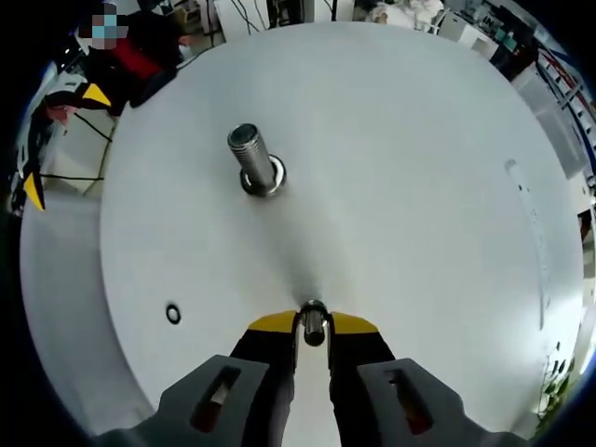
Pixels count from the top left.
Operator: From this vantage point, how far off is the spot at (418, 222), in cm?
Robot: 14.9 centimetres
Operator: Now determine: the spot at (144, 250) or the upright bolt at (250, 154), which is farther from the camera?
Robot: The spot at (144, 250)
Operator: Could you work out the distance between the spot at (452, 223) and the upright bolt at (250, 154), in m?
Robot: 0.178 metres
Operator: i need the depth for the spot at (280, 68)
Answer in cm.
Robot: 20.1 centimetres
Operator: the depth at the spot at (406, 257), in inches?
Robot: 5.6 inches
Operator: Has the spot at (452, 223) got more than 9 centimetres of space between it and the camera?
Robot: Yes
